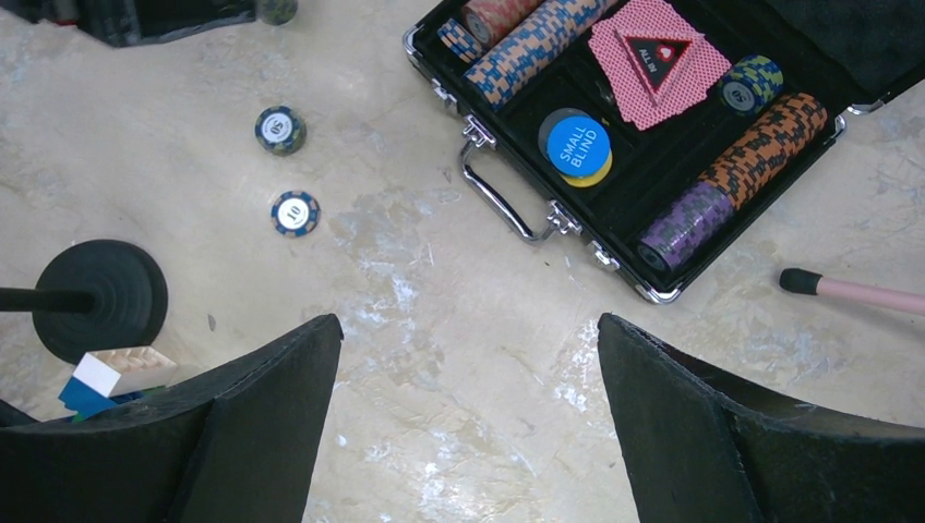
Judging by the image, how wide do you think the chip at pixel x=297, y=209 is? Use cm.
4.1
